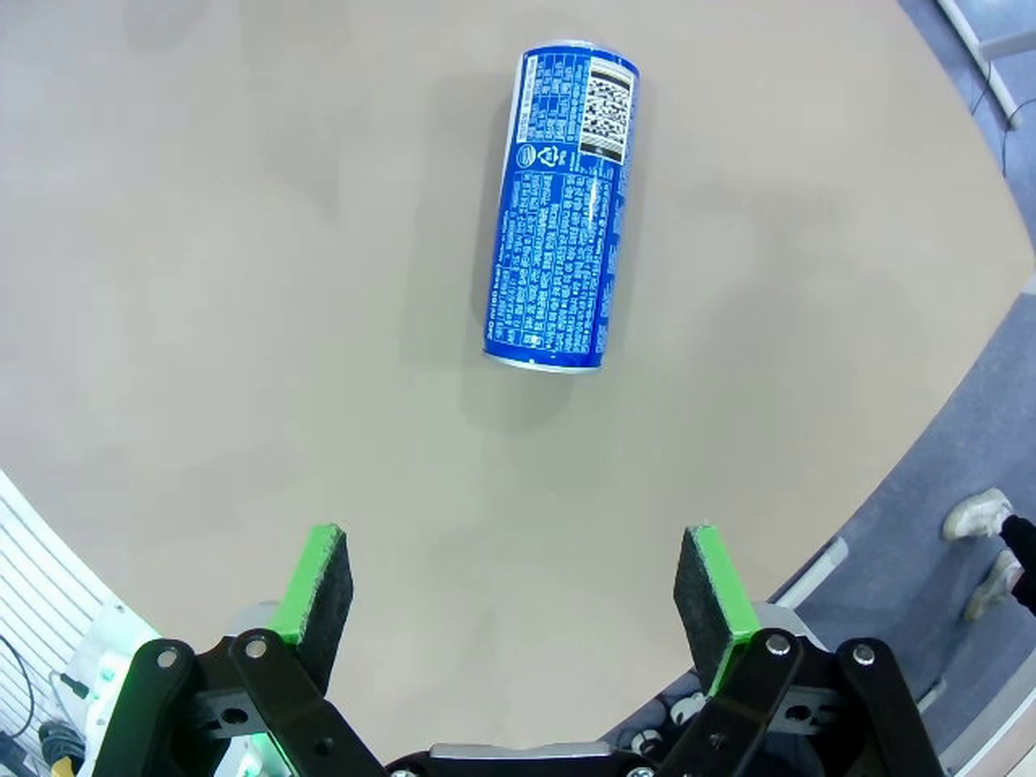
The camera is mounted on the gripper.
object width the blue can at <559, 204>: 1.9 in
